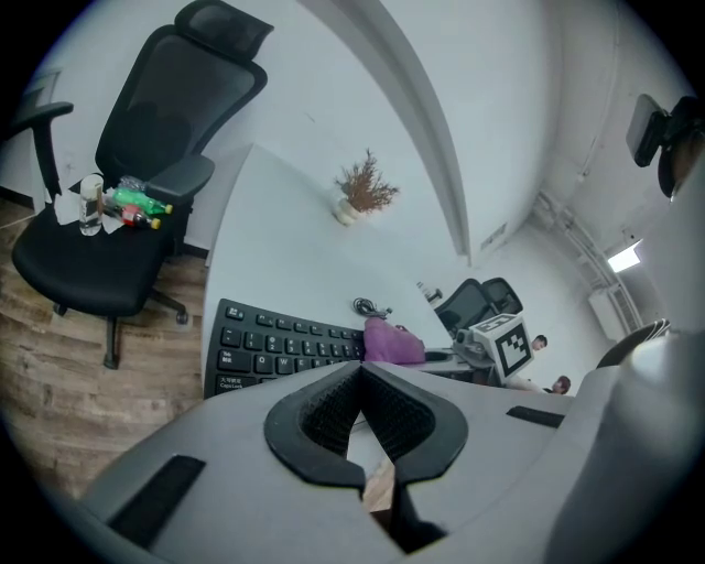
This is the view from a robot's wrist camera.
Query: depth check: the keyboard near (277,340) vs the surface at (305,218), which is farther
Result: The surface at (305,218).
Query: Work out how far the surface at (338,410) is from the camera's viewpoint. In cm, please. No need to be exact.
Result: 7 cm.
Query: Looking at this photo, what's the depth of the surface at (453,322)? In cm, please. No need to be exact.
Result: 117 cm.
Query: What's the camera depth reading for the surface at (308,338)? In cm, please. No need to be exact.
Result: 17 cm.
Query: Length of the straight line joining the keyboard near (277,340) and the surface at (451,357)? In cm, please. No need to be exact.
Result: 23 cm.
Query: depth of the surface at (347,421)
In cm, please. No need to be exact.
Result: 8 cm.
